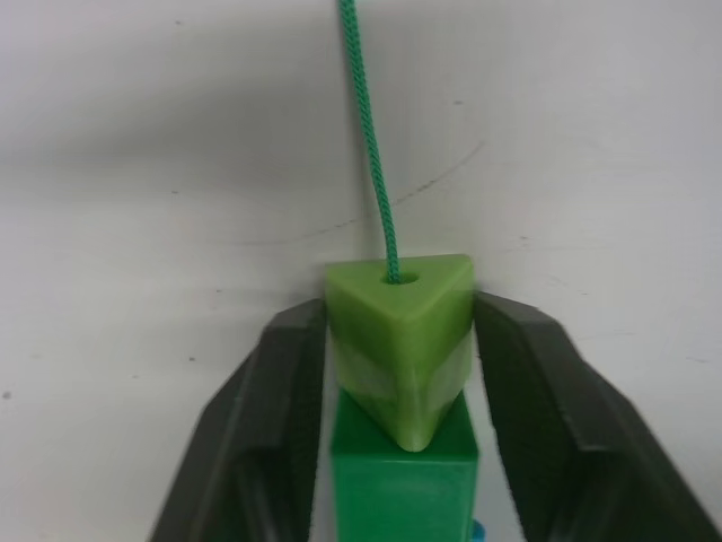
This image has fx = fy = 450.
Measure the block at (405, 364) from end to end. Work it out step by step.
Physical size ≈ 3.3 cm
Opposite edges: (400, 284), (411, 451)
Size in pixels = √((411 − 400)² + (451 − 284)²) = 167 px
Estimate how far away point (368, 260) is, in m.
0.101
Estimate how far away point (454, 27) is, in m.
0.084
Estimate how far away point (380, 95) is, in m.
0.090
